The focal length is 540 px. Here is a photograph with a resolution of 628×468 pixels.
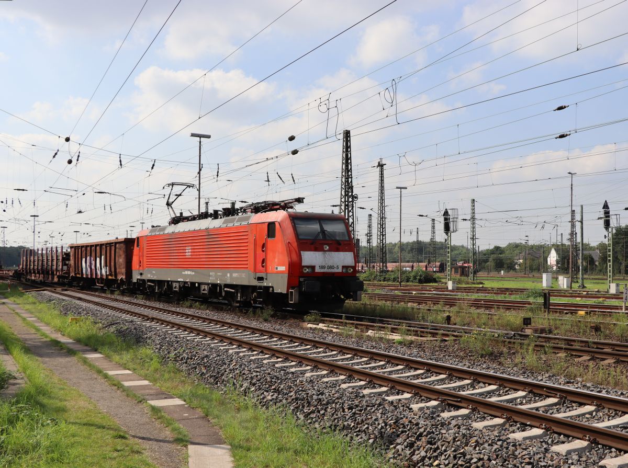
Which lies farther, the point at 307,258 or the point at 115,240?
the point at 115,240

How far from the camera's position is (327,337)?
554 inches

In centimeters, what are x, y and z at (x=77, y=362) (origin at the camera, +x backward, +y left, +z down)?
(-1098, 480, 261)

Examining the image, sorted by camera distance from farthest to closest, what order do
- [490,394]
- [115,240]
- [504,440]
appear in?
[115,240] > [490,394] > [504,440]

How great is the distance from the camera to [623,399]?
23.3ft

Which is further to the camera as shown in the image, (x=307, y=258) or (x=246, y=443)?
(x=307, y=258)

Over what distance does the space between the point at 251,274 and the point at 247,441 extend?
40.7 ft

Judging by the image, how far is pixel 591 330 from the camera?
1498 centimetres

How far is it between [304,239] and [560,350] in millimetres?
8289

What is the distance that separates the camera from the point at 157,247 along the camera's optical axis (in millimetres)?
26312

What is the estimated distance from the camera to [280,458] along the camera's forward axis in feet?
18.2

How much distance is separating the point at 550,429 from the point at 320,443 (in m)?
2.67

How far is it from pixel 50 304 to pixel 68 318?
7.23m

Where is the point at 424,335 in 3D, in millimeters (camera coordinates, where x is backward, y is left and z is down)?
(-13711, -2809, 2577)

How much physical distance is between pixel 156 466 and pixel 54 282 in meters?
47.3

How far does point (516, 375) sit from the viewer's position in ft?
31.6

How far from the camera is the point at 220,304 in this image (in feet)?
75.0

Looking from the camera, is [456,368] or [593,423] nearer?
[593,423]

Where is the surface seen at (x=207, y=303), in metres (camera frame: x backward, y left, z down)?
(-23.81, 4.69, 3.07)

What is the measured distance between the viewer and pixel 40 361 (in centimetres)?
1088

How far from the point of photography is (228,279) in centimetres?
1994

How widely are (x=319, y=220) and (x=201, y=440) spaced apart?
477 inches

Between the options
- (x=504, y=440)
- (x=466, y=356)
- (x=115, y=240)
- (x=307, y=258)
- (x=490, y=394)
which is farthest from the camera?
(x=115, y=240)
